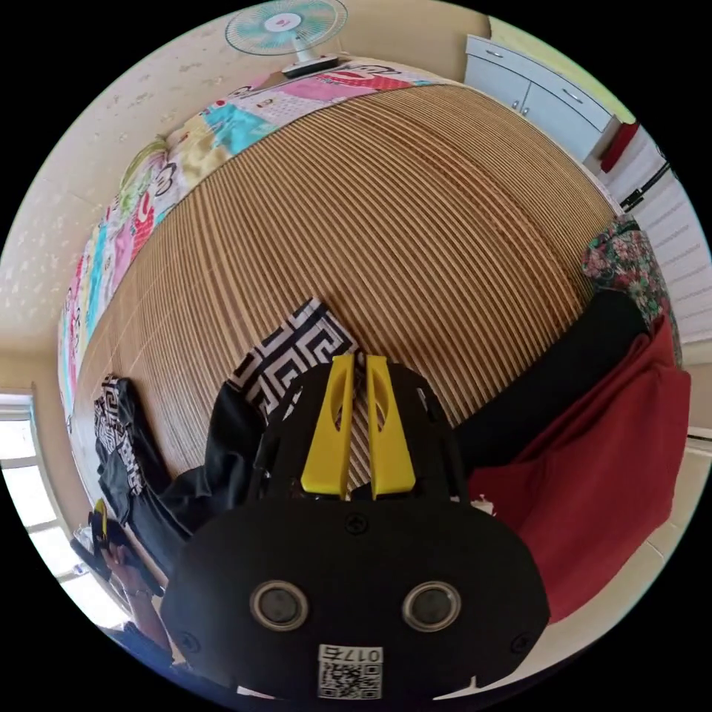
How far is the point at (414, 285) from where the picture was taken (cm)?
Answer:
19.3 centimetres
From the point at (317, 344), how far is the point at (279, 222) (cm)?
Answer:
16.5 centimetres
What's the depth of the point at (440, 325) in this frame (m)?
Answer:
0.190 metres
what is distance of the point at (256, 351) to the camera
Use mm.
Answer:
209 millimetres
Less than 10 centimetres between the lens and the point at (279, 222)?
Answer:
no
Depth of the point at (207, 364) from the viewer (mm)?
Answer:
228 millimetres
